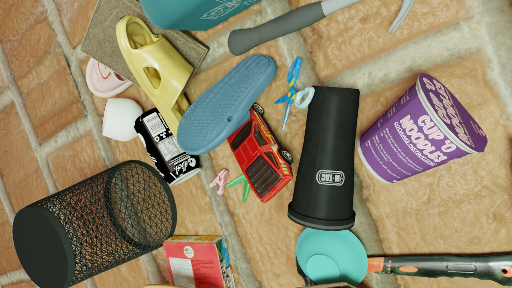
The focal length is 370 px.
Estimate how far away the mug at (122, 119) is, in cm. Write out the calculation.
Edge pixels: (122, 98), (122, 141)
Real size across the line of sight ~ 9.3 cm
Apparent size = 141 - 98 = 43 px
Distance from the camera = focal length * real size / apparent size = 370 * 9.3 / 43 = 80.0 cm
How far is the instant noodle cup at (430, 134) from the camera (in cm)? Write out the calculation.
Edge pixels: (375, 177), (455, 97)
Real size across the line of sight ~ 15.6 cm
Apparent size = sqrt((455 - 375)**2 + (177 - 97)**2) = 113 px
Distance from the camera = focal length * real size / apparent size = 370 * 15.6 / 113 = 51.1 cm
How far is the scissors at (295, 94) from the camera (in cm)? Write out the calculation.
Edge pixels: (299, 57), (282, 131)
Real size across the line of sight ~ 12.1 cm
Apparent size = sqrt((299 - 282)**2 + (131 - 57)**2) = 76 px
Distance from the camera = focal length * real size / apparent size = 370 * 12.1 / 76 = 58.9 cm
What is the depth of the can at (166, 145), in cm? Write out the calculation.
Edge pixels: (146, 111), (188, 179)
Real size across the line of sight ~ 15.8 cm
Apparent size = sqrt((188 - 146)**2 + (179 - 111)**2) = 80 px
Distance from the camera = focal length * real size / apparent size = 370 * 15.8 / 80 = 73.1 cm
